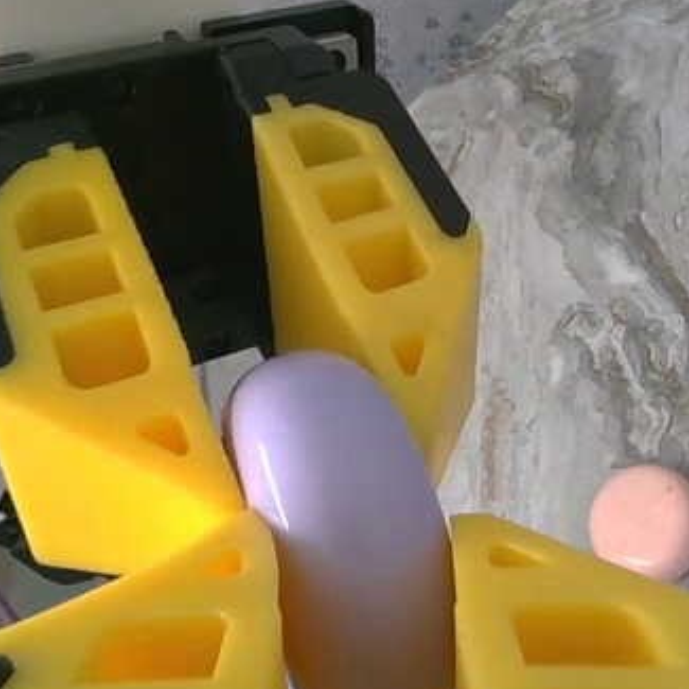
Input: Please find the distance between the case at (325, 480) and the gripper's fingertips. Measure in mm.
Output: 16 millimetres.
